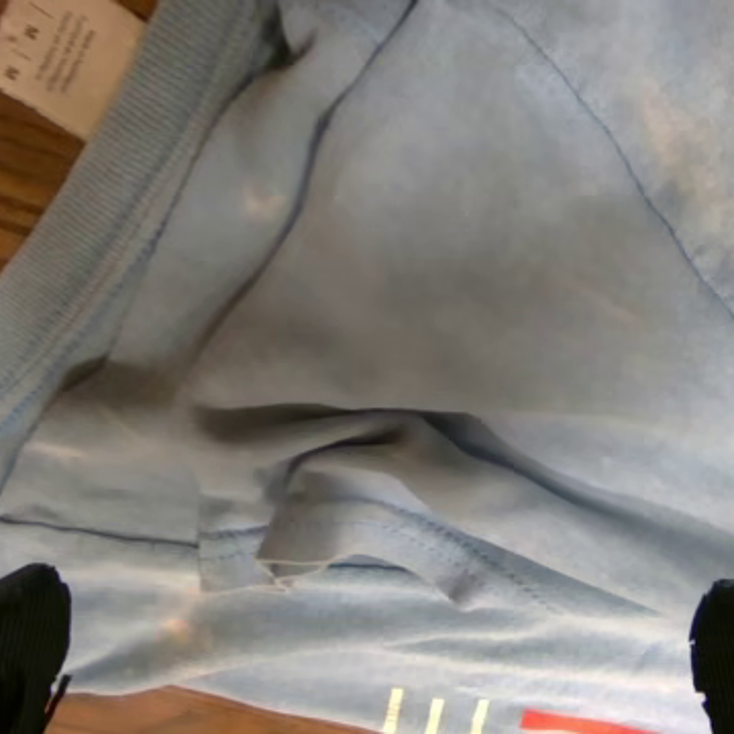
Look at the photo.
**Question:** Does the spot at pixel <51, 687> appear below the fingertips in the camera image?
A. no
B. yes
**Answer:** B. yes

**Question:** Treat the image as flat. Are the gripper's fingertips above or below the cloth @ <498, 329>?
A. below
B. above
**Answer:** A. below

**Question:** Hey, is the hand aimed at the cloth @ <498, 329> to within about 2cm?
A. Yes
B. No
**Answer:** B. No

